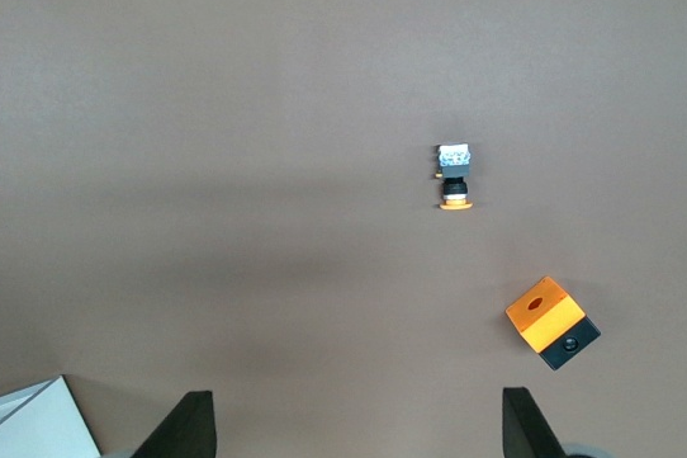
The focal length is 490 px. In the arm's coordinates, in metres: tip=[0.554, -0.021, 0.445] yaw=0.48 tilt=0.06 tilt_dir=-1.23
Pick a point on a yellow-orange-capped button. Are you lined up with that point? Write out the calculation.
Yellow-orange-capped button: pixel (456, 175)
Where the gripper would land: (381, 203)
Gap right in the picture ~ 0.088 m
Gap up in the picture ~ 0.034 m
Picture right, in the arm's axes = (cos(yaw), sin(yaw)) = (cos(0.48), sin(0.48)) = (0.887, 0.462)
Picture up, in the arm's axes = (-sin(yaw), cos(yaw)) = (-0.462, 0.887)
Move = gap right * picture right + gap up * picture up = 0.088 * (0.887, 0.462) + 0.034 * (-0.462, 0.887) = (0.062, 0.071) m
Goal = tip + move = (0.554, -0.021) + (0.062, 0.071) = (0.616, 0.050) m
Distance to move = sqrt(0.062**2 + 0.071**2) = 0.094 m
Lined up (within 0.02 m)? 0.094 >= 0.02, so no
